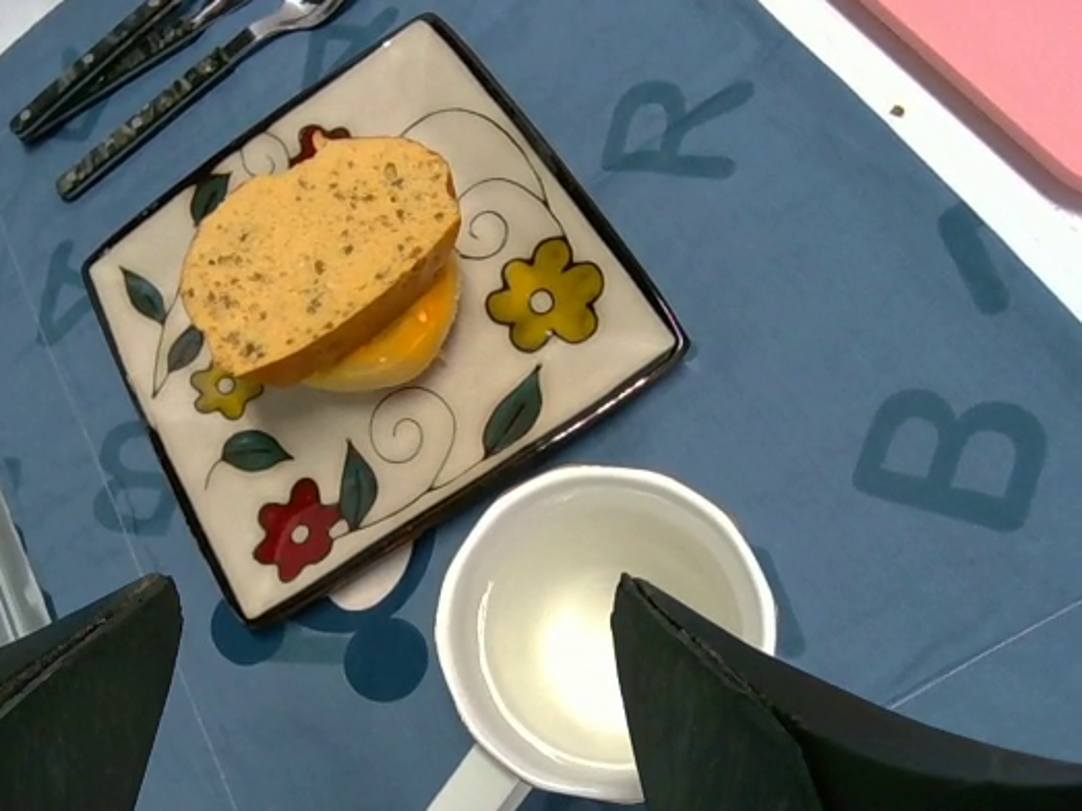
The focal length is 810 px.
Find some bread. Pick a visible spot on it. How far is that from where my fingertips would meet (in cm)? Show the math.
Where the fingertips would meet: at (394, 597), depth ≈ 14.9 cm
Bread: at (319, 251), depth ≈ 29.7 cm
Forward = object depth − fingertip depth = 29.7 − 14.9 = 14.8 cm
Right of the fingertips ≈ -3.4 cm
Down from the fingertips ≈ -11.0 cm
Total distance = √(forward² + right² + down²) = √(14.8² + (-3.4)² + (-11.0)²) = 18.8 cm
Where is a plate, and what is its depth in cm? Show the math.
Location: (301, 483)
Edge pixels: (157, 451), (570, 176)
Size in the image = √((570 − 157)² + (451 − 176)²) = 496 px
Real size ≈ 21.5 cm
Depth = focal length × real size ÷ size in the image = 810 × 21.5 ÷ 496 = 35.1 cm
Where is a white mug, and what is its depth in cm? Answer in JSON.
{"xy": [526, 658], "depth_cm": 22.5}
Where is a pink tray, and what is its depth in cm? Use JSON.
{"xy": [1014, 50], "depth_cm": 31.1}
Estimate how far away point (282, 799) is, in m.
0.327
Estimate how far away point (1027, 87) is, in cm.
30.7
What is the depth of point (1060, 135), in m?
0.299
